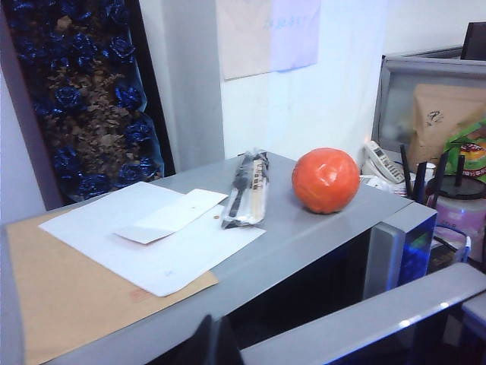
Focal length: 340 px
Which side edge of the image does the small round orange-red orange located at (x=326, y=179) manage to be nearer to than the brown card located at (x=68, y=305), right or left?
right
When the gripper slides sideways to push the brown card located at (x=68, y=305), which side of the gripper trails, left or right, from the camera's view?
right
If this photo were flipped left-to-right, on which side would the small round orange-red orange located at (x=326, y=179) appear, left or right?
left
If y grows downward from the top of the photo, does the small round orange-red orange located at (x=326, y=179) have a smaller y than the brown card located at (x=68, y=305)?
yes
